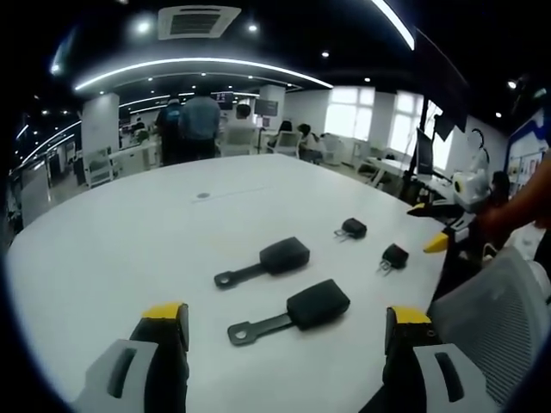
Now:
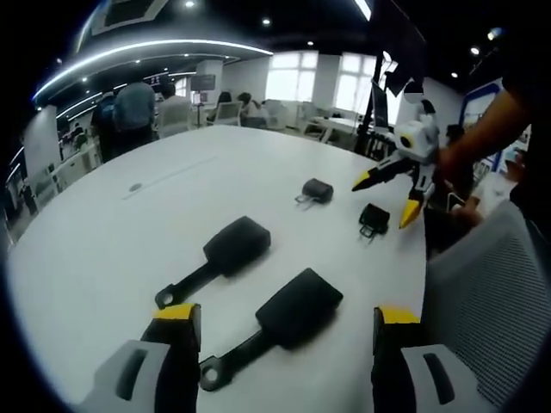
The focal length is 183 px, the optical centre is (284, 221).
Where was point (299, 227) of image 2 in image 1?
[332, 253]
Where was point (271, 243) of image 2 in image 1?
[309, 259]
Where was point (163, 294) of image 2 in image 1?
[221, 276]
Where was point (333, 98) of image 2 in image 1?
[388, 138]
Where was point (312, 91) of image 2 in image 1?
[369, 129]
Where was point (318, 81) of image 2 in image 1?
[375, 119]
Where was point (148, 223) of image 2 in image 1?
[214, 226]
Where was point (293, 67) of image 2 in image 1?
[351, 103]
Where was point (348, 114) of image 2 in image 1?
[401, 156]
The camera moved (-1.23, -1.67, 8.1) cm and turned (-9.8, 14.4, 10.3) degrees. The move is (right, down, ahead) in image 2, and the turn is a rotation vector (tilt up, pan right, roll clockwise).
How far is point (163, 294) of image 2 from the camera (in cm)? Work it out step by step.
Same point in image 1: (221, 276)
Lens distortion: too large to triangulate
Depth by eye ≈ 14.9 cm
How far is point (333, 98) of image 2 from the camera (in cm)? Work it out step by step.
Same point in image 1: (388, 138)
Lens distortion: too large to triangulate
Depth by eye ≈ 331.7 cm
